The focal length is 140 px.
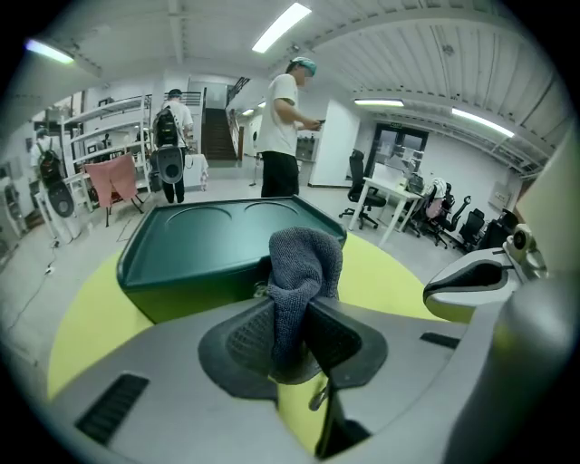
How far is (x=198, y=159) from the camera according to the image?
6.814ft

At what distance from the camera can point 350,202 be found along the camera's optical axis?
126.97 inches

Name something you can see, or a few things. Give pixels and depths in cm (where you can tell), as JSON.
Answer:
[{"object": "dark green box", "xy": [213, 240], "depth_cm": 13.3}, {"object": "dark grey cloth", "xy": [304, 271], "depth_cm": 9.6}, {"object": "backpack", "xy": [170, 136]}, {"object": "white shirt", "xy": [283, 126], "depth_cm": 89.5}]

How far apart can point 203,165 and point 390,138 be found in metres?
6.025

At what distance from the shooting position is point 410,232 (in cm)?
239.1

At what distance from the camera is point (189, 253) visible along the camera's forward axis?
11.2 cm

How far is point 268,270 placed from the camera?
13.3cm

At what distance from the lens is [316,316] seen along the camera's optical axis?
86mm

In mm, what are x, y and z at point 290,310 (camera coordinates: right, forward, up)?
(1, 90, -57)

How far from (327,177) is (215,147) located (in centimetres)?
465.3

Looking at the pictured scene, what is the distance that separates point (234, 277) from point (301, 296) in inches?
2.49

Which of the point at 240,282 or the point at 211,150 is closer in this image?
the point at 240,282

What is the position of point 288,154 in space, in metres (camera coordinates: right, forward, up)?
(-0.005, 1.009, 0.597)

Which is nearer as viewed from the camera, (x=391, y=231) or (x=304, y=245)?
(x=304, y=245)

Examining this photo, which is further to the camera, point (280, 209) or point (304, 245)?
point (280, 209)

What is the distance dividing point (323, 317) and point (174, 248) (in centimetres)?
14.3

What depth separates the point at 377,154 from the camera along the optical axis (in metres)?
4.451

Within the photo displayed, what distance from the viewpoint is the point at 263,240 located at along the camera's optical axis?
14.9 cm
